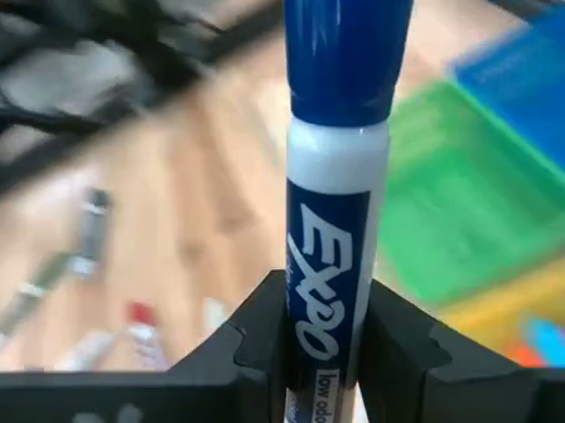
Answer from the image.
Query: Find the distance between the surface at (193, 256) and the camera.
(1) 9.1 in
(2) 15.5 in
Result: 2
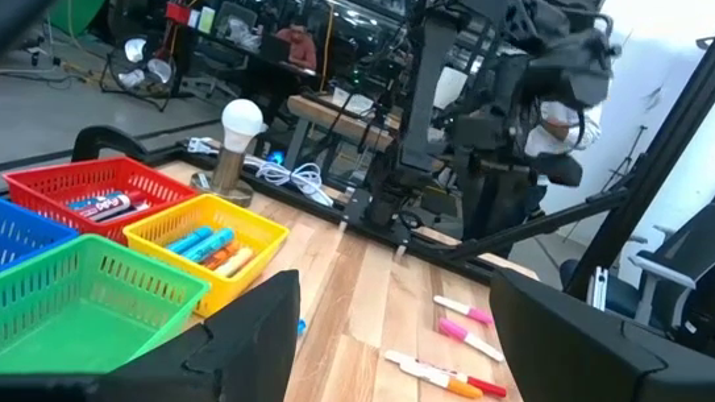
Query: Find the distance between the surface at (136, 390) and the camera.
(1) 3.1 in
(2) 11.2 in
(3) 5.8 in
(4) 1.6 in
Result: 4
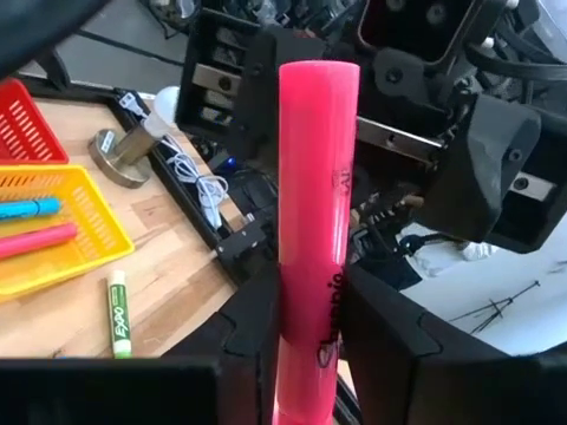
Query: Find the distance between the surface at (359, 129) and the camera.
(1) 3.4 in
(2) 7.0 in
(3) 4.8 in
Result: 2
